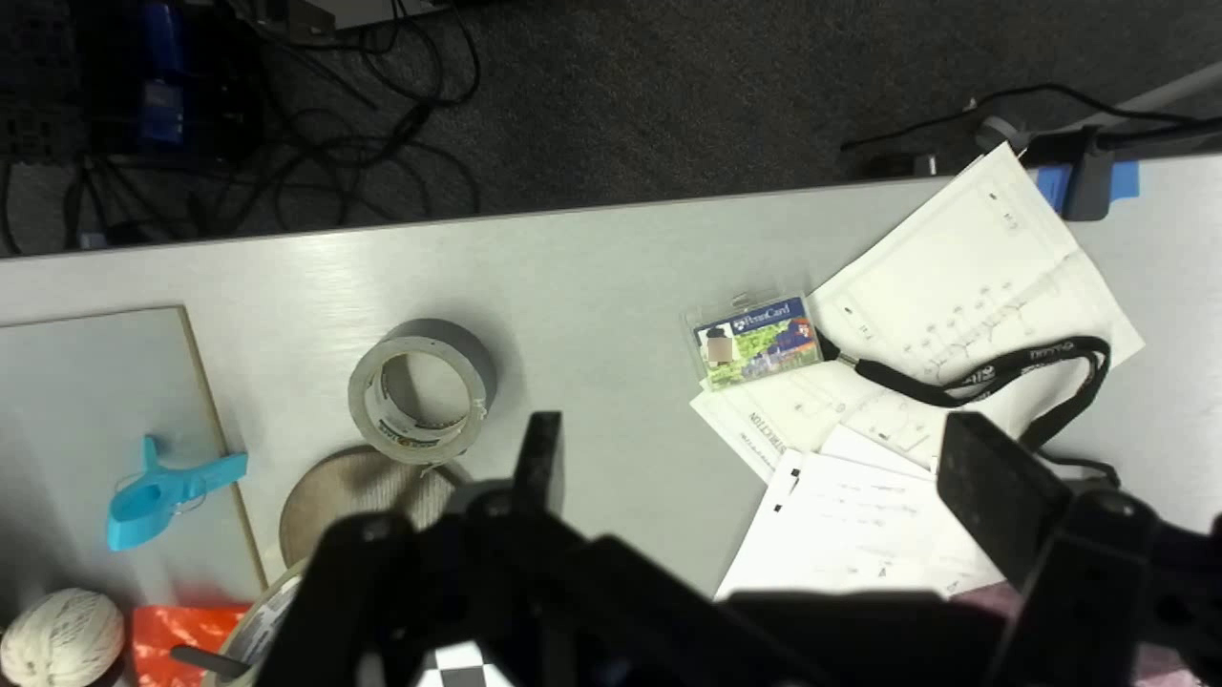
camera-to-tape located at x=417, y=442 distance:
53.8 cm
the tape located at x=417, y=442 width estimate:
9.9 cm
